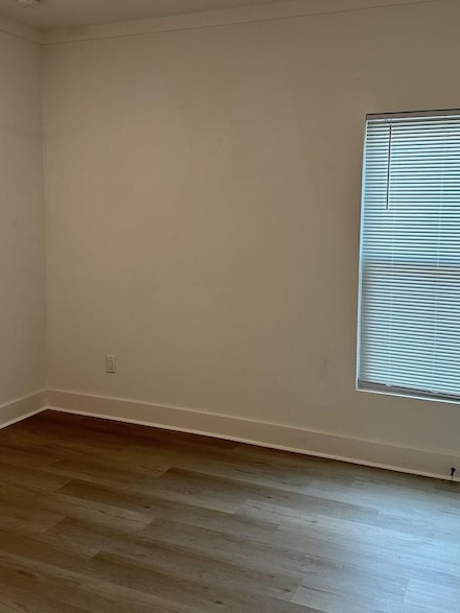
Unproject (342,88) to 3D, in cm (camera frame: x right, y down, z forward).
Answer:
(64, -124, 323)

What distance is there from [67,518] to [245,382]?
1342 millimetres

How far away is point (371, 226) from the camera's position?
3319 millimetres

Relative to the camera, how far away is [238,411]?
3773 millimetres

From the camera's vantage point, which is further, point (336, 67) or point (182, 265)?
point (182, 265)

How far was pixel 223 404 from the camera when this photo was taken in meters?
3.81

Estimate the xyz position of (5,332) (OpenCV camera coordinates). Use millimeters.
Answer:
(-1505, 171, 3974)

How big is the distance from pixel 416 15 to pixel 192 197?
166 centimetres

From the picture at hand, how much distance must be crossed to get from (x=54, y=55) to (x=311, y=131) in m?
1.96

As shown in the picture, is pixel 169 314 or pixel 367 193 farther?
pixel 169 314

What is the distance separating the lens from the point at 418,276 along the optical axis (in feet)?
10.6

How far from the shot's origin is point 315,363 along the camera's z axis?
11.5 feet

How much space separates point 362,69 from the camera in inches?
125

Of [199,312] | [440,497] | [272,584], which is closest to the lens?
[272,584]

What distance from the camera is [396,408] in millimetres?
3342

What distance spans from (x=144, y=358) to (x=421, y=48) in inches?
101

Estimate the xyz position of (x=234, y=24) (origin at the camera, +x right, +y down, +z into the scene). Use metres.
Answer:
(0.03, -1.70, 3.42)

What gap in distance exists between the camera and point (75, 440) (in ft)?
12.4

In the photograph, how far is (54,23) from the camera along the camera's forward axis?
12.4ft

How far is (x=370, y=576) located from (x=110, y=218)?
8.86 feet

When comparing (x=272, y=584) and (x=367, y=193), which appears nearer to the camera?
(x=272, y=584)

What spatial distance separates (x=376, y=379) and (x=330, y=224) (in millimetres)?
950

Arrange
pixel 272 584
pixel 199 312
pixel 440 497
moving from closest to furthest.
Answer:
pixel 272 584
pixel 440 497
pixel 199 312
